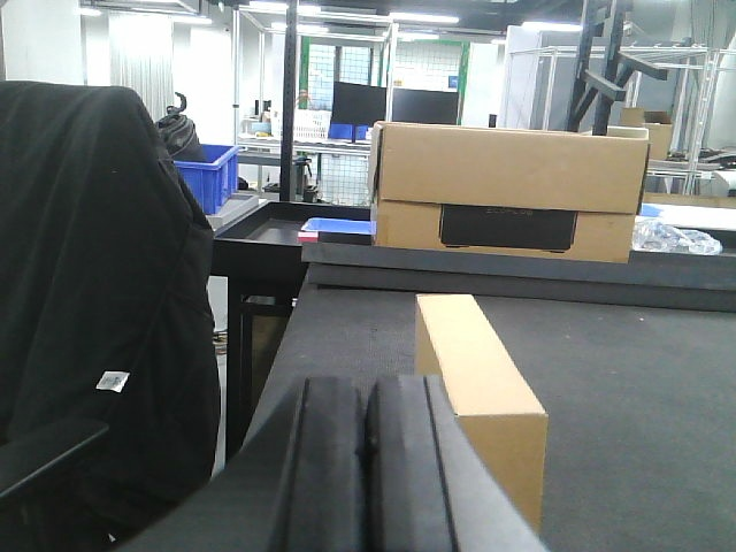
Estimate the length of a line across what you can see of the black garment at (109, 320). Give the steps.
True size: about 70.2 cm
Edges: (109, 87), (109, 520)
Size in the image = 520 - 87 = 433 px
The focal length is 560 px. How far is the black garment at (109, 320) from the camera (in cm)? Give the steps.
Distance from the camera = focal length * true size / size in the image = 560 * 70.2 / 433 = 90.8 cm
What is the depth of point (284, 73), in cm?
201.2
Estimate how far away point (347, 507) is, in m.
0.072
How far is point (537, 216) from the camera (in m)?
1.038
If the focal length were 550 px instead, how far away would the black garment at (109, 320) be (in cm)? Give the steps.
Distance from the camera = focal length * true size / size in the image = 550 * 70.2 / 433 = 89.2 cm
